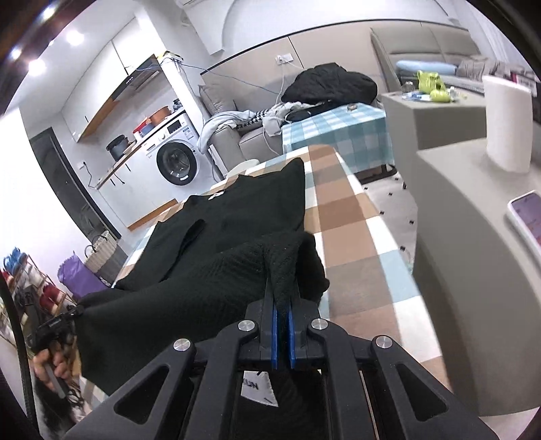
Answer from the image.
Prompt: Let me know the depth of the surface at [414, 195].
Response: 0.700 meters

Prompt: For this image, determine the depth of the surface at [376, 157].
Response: 0.991 meters

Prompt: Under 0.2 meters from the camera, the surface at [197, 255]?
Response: No

